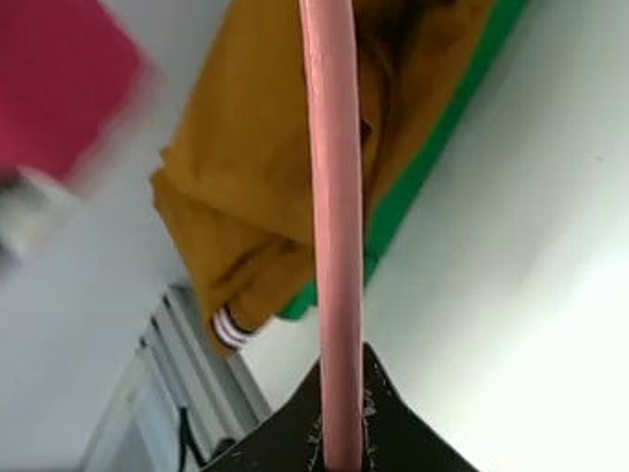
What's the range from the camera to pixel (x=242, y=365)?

About 64.1 centimetres.

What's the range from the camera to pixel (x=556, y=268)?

About 40.1 centimetres.

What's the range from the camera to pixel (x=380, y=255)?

About 51.6 centimetres.

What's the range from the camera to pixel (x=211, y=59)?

About 55.4 centimetres.

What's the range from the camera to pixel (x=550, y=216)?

About 41.2 centimetres.

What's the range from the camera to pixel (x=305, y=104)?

About 43.4 centimetres.

